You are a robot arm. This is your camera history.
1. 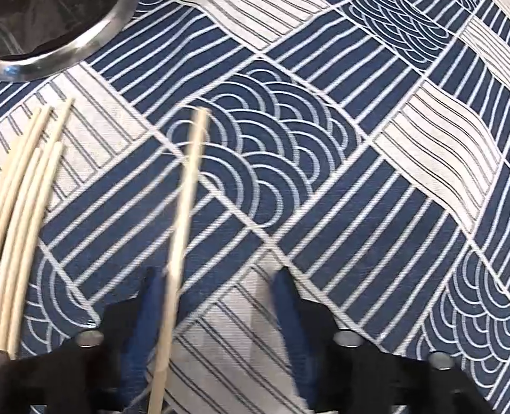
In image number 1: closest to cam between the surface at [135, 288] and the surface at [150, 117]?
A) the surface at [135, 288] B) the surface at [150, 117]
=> A)
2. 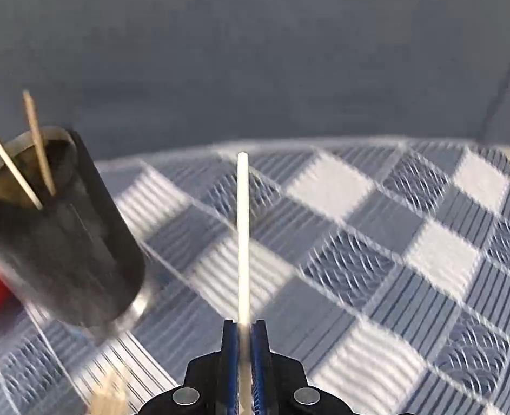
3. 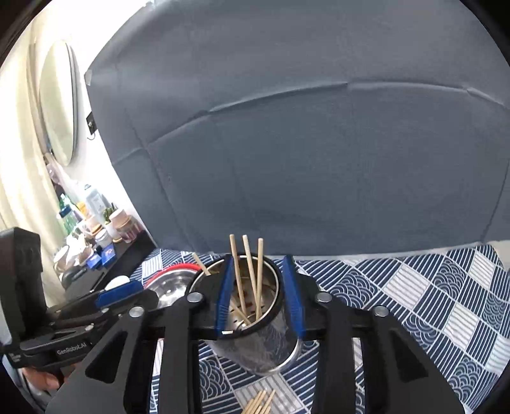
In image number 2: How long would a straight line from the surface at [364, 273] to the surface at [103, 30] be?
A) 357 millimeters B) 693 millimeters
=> A)
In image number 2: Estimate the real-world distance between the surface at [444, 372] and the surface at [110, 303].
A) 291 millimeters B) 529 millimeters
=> A)
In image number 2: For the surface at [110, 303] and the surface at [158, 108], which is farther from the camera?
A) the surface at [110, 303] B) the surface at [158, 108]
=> B)
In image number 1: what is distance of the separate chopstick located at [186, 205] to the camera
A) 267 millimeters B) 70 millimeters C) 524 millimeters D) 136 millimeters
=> D)
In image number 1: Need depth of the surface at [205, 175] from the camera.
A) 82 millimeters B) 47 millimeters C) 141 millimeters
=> C)
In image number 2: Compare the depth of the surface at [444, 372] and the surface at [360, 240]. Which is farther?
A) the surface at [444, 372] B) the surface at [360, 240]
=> B)
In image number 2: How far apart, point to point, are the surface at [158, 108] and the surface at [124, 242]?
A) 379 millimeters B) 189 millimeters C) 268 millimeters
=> B)
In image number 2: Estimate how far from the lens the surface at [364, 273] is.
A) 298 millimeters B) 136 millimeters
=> A)
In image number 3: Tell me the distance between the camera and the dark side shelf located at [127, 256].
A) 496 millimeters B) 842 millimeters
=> A)
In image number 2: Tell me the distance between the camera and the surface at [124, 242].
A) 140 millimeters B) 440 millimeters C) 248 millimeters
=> C)
